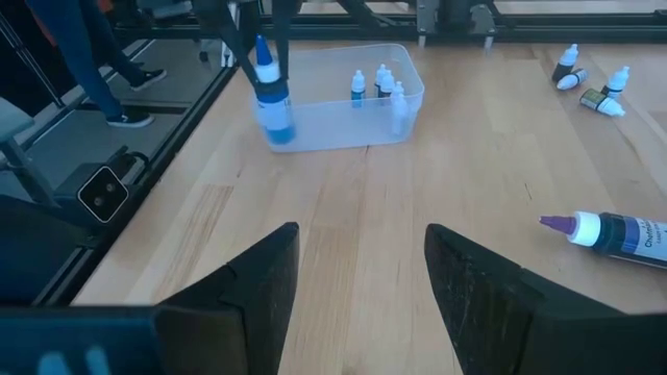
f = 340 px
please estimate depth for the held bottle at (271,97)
roughly 336 mm
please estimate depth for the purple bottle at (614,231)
roughly 261 mm
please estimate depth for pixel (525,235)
roughly 299 mm
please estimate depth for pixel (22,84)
roughly 1784 mm
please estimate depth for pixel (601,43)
roughly 535 mm
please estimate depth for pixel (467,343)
roughly 79 mm
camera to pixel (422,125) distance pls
roughly 418 mm
